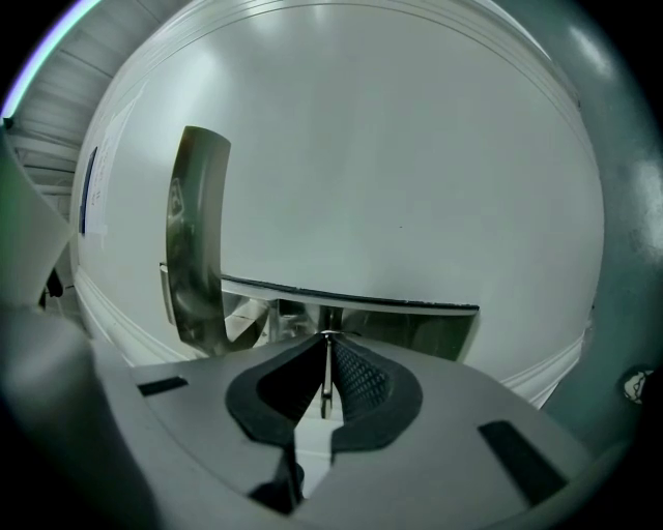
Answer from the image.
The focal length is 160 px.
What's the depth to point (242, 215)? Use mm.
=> 114 mm
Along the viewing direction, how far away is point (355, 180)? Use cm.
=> 10.7 cm
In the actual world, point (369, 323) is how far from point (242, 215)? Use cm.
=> 13.8 cm
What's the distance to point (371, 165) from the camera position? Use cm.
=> 10.4 cm
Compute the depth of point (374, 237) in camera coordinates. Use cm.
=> 11.2 cm
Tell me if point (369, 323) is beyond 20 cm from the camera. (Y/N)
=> N
